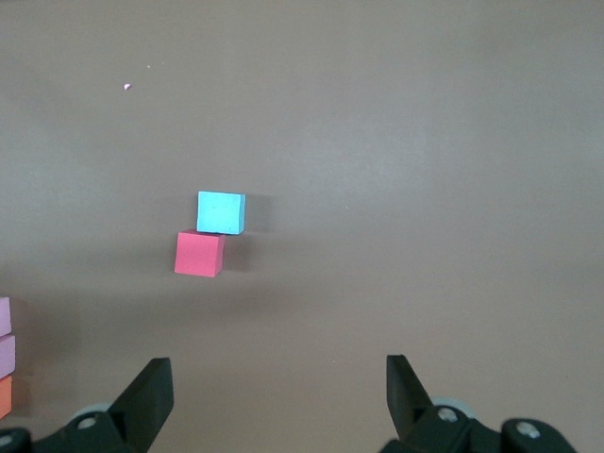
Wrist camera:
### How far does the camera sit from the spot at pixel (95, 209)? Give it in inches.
22.9 inches.

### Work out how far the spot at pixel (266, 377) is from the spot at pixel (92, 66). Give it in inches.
22.5 inches.

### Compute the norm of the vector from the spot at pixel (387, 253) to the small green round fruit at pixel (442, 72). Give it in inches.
Not in the image.

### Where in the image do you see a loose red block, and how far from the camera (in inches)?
(200, 252), 20.9 inches

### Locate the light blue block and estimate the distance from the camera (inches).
(222, 212), 20.8 inches

